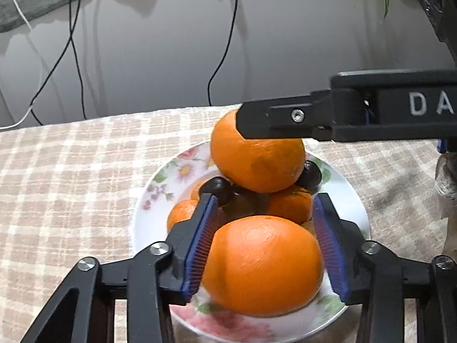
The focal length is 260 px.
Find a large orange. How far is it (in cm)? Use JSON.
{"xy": [264, 166], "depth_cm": 16.8}
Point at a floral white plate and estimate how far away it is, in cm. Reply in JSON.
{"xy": [174, 179], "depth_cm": 20.0}
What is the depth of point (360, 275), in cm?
6.9
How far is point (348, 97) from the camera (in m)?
0.07
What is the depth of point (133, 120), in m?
0.28
